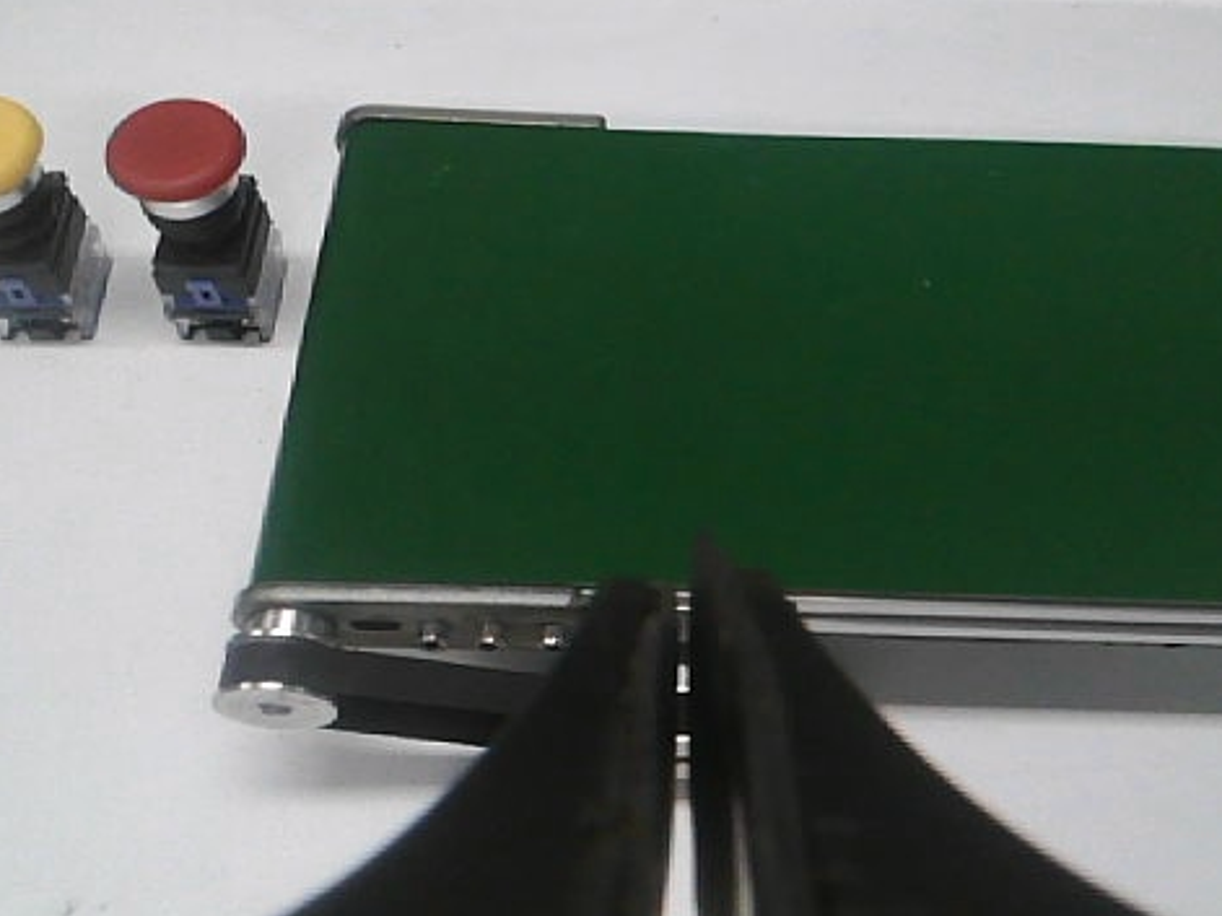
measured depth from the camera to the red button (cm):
36.5
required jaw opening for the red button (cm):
3.7
